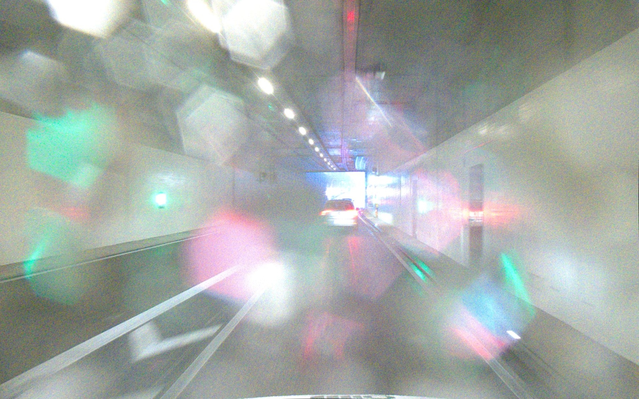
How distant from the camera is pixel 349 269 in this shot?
11781mm

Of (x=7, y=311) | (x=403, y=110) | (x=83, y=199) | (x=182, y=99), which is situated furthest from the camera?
(x=403, y=110)

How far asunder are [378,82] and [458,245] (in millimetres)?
6276

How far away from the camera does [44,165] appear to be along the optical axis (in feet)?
40.6

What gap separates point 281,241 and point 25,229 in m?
8.51

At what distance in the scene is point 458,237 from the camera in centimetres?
1314

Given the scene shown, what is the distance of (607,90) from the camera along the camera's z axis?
5650 mm

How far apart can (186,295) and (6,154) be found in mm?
5736

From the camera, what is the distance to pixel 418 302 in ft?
26.8

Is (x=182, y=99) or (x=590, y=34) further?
(x=182, y=99)

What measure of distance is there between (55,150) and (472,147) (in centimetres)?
977

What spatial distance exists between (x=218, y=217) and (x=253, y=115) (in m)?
5.84

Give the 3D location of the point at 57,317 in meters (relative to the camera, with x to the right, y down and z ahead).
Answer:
(-3.24, 1.41, 6.53)

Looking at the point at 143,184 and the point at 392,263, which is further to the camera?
the point at 143,184

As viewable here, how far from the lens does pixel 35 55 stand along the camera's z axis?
472 inches

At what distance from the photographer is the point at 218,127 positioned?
90.3 feet

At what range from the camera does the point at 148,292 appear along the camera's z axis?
8518mm

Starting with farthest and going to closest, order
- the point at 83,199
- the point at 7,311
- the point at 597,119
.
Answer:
the point at 83,199
the point at 7,311
the point at 597,119

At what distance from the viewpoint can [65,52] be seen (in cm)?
1321

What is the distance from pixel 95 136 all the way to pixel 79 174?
125 cm

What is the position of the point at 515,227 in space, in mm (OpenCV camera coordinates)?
(3131, 483, 8823)

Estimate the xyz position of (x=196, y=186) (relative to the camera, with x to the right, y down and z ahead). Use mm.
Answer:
(-5669, -424, 23848)

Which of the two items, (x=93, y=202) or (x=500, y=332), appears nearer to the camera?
(x=500, y=332)
